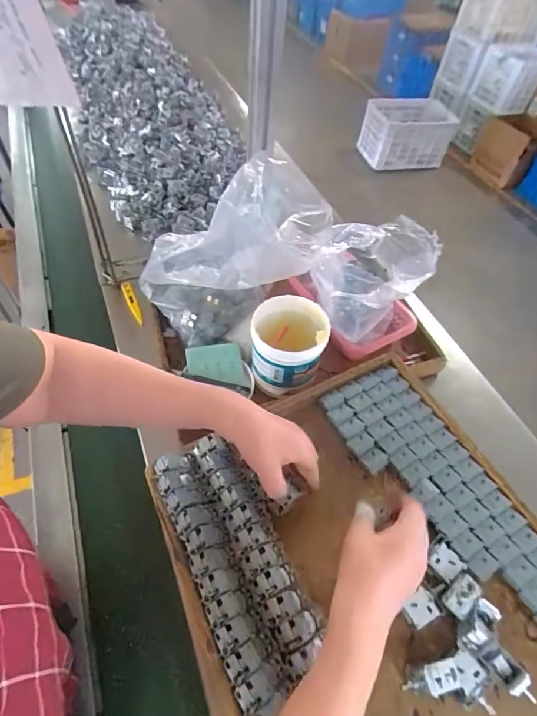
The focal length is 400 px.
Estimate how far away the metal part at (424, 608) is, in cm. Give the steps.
Edges: (407, 622), (434, 596)
True size: about 4.0 cm
Size in the image = sqrt((434 - 407)^2 + (622 - 596)^2) = 37 px
Depth = focal length * true size / size in the image = 400 * 4.0 / 37 = 43.2 cm
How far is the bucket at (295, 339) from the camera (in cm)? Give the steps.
Edges: (282, 295), (282, 395)
True size: about 16.5 cm
Size in the image = 395 - 295 = 100 px
Depth = focal length * true size / size in the image = 400 * 16.5 / 100 = 66.0 cm
